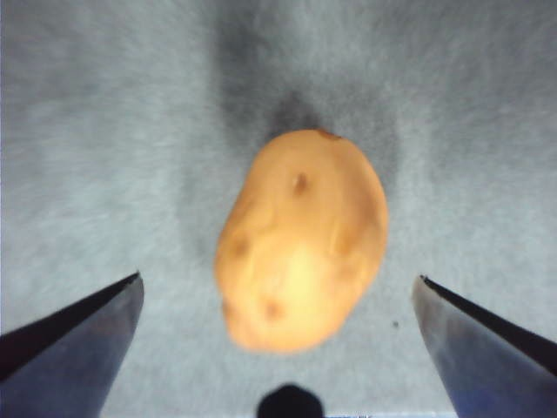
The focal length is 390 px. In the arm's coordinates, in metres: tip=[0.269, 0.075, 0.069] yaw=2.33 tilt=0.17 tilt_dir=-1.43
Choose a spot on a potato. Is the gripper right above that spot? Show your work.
Potato: pixel (302, 241)
Where the gripper would land: (289, 270)
Gap right in the image ≈ 0.005 m
Gap up in the image ≈ 0.011 m
Image right, in the arm's axes = (cos(yaw), sin(yaw)) = (cos(2.33), sin(2.33)) = (-0.688, 0.725)
Image up, in the arm's axes = (-sin(yaw), cos(yaw)) = (-0.725, -0.688)
Move = gap right × image right + gap up × image up = 0.005 × (-0.688, 0.725) + 0.011 × (-0.725, -0.688) = (-0.011, -0.004) m
Goal = tip + move = (0.269, 0.075) + (-0.011, -0.004) = (0.258, 0.071) m
Length of the move = √((-0.011)² + (-0.004)²) = 0.012 m
Lined up (within 0.02 m)? 0.012 < 0.02, so yes
